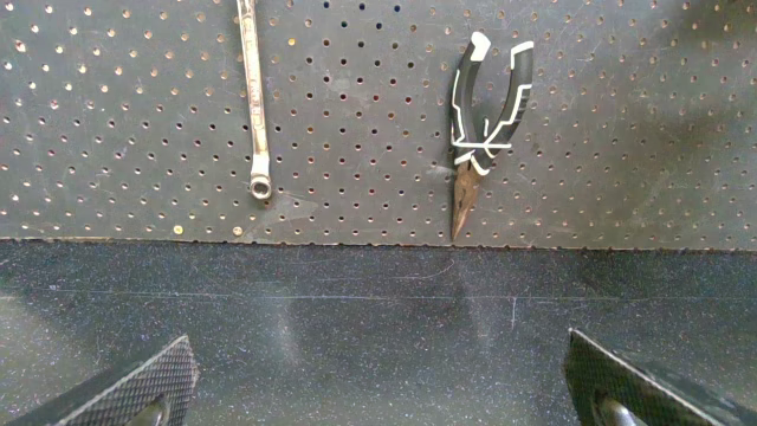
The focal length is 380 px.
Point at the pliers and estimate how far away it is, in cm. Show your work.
Pixel: (471, 143)
Opposite edges: (451, 131), (510, 144)
Apparent size = √((510 - 451)² + (144 - 131)²) = 60 px
Actual size ≈ 4.8 cm
Depth = focal length × actual size / apparent size = 380 × 4.8 / 60 = 30.4 cm
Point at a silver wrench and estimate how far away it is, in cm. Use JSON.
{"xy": [261, 157], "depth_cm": 30.8}
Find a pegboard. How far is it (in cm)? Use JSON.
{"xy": [623, 173], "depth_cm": 33.9}
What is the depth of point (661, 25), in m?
0.29
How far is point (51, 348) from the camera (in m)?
0.25
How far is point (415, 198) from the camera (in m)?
0.34
